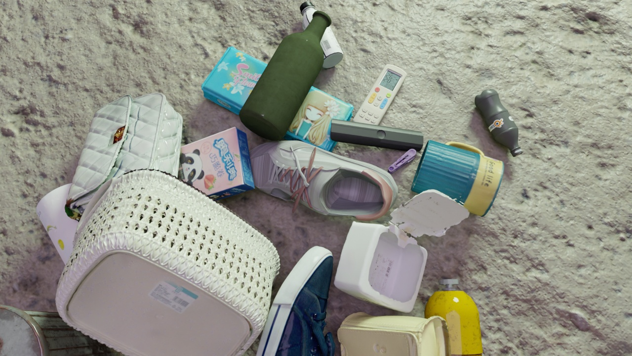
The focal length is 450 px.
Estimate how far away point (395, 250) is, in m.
0.541
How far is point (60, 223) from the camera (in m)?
0.596
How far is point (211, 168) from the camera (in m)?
0.639
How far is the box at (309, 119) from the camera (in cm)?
71.2
